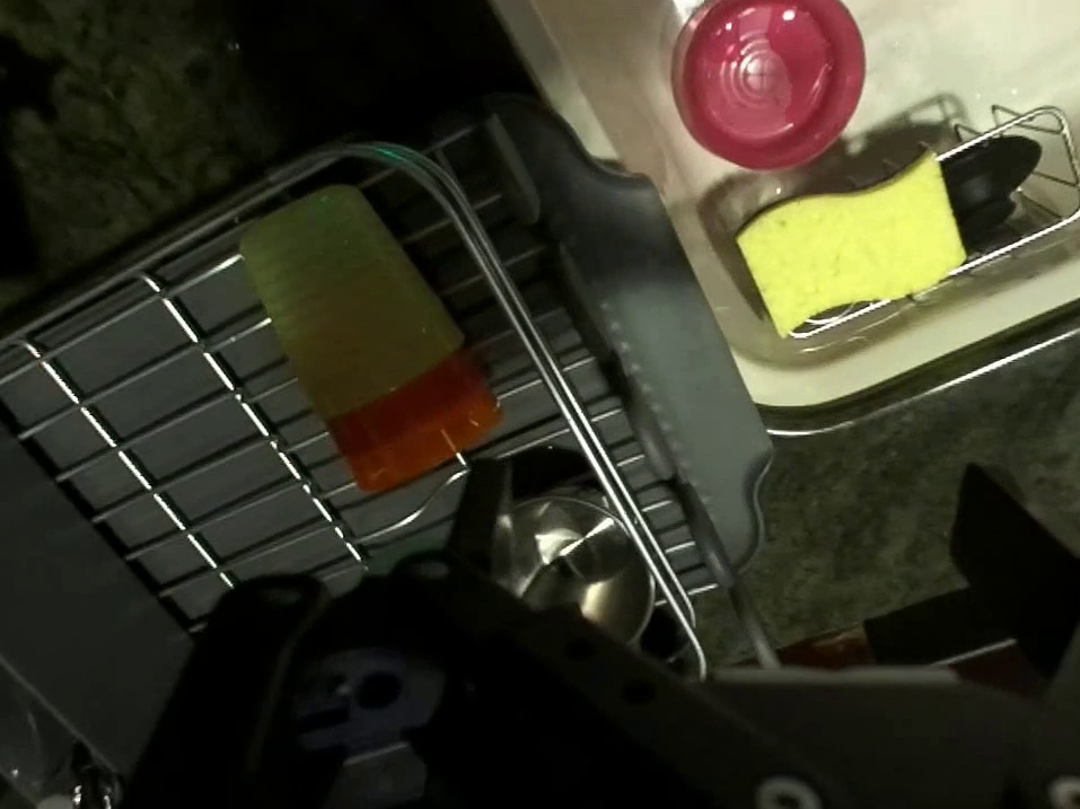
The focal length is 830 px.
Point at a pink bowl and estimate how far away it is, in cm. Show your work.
Pixel: (770, 81)
Endpoints: (673, 84), (861, 84)
Span in pixels = 861 - 673 = 188 px
Physical span ~ 13.0 cm
Distance = focal length * physical span / span in pixels = 830 * 13.0 / 188 = 57.4 cm
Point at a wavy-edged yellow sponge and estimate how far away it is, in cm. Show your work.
Pixel: (857, 252)
Endpoints: (753, 281), (952, 210)
Span in pixels = sqrt((952 - 753)**2 + (281 - 210)**2) = 211 px
Physical span ~ 11.4 cm
Distance = focal length * physical span / span in pixels = 830 * 11.4 / 211 = 44.8 cm
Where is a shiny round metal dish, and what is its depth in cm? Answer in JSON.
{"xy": [590, 565], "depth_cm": 43.5}
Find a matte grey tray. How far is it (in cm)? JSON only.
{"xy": [688, 365], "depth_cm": 43.6}
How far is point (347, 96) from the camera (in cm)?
42.1
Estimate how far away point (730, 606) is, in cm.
50.3
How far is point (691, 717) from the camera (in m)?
0.079
